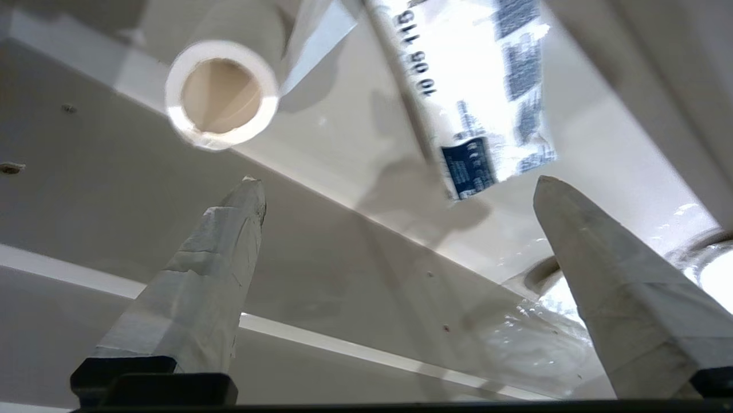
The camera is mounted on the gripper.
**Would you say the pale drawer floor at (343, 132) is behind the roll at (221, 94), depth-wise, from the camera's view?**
Yes.

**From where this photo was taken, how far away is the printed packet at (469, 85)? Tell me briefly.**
Maybe 25.4 centimetres.

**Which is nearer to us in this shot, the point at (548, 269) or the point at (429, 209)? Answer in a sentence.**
The point at (429, 209) is the nearer one.

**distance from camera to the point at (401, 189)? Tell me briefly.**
Depth: 37.0 centimetres.

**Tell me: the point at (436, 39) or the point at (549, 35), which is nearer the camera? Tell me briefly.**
The point at (436, 39), I think.

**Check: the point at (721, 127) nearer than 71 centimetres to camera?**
Yes.

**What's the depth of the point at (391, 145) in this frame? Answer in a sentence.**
I'd estimate 33.5 centimetres.

